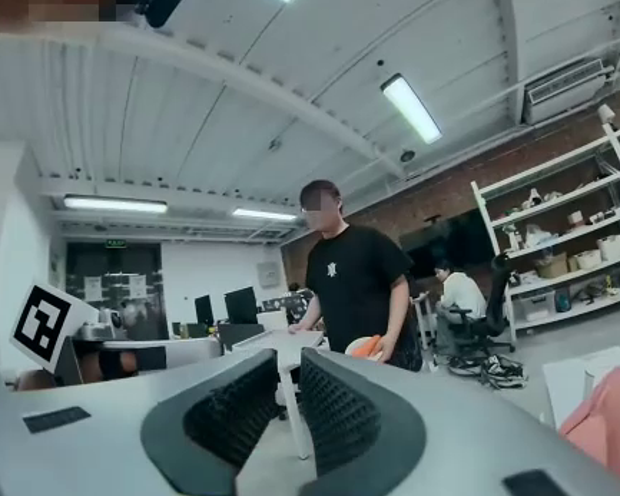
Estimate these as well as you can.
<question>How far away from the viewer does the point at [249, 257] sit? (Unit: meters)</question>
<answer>Roughly 5.21 m from the viewpoint.</answer>
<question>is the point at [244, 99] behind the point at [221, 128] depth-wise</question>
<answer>No.</answer>
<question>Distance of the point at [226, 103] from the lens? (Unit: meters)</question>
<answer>It's about 1.74 m away.</answer>
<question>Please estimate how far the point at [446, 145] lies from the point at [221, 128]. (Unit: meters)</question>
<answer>They're about 3.46 m apart.</answer>
